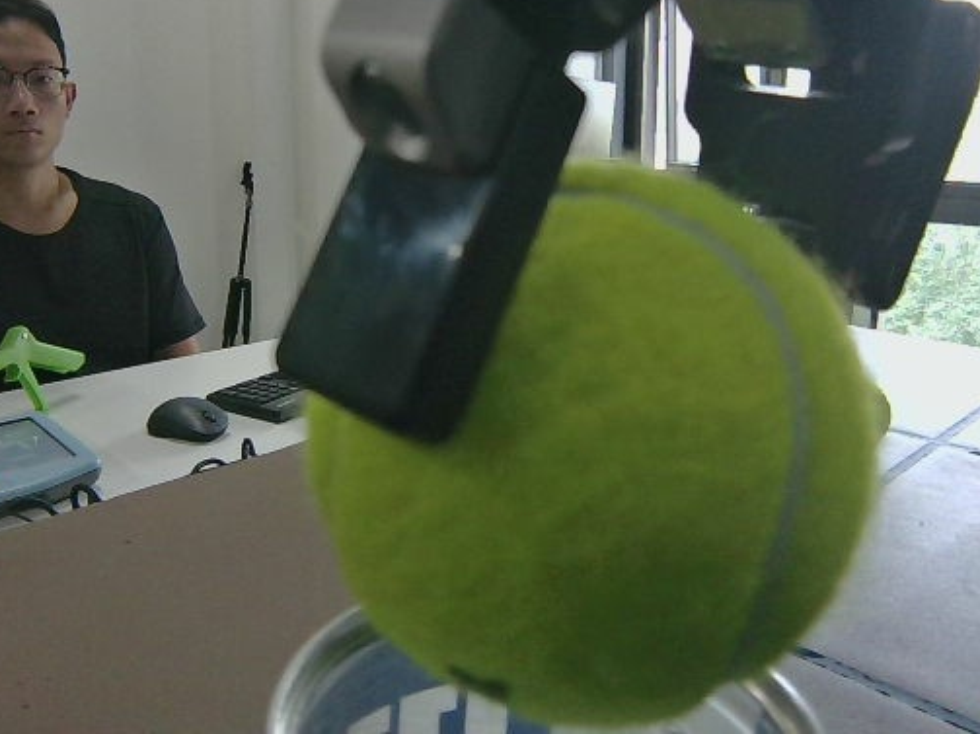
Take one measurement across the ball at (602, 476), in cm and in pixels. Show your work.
Real span ≈ 7.7 cm
Edge pixels: (408, 653), (823, 276)
Span in the image = √((823 − 408)² + (653 − 276)²) = 561 px
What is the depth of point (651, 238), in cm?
11.6
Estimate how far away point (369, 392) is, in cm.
9.9
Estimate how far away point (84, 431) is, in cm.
112.7
